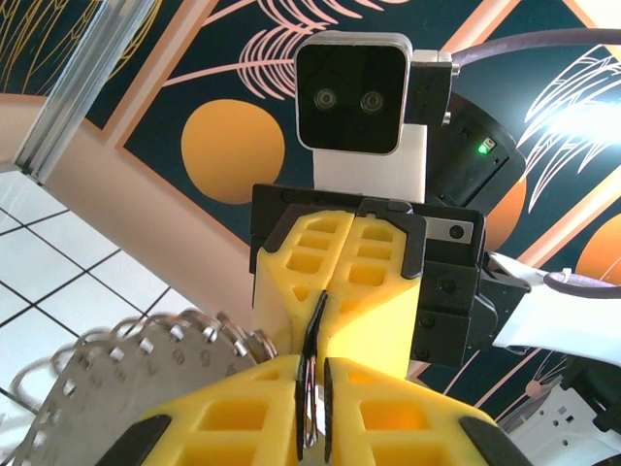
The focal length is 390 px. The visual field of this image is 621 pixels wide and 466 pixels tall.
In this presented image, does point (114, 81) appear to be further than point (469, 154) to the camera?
Yes

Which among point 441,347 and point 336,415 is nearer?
point 336,415

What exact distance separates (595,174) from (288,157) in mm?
512

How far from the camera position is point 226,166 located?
66.3 cm

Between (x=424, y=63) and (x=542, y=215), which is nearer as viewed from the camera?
(x=424, y=63)

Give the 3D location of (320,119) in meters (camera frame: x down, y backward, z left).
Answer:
(-0.047, -0.156, -0.005)

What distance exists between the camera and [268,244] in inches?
4.96

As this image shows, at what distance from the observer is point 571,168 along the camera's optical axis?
63.1 centimetres

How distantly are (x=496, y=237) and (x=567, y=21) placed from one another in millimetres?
343

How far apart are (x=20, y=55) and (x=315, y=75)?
1.791ft

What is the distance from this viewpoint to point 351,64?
0.467 feet

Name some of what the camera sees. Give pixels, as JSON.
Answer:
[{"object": "keyring", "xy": [126, 379]}]

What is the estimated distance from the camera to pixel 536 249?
0.677 meters

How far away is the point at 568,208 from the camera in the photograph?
2.138ft

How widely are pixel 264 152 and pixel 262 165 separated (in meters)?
0.022

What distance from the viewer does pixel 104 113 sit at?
2.111 feet

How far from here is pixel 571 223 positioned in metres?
0.660

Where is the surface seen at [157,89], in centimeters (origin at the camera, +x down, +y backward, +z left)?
(-24.0, -62.9, 24.9)
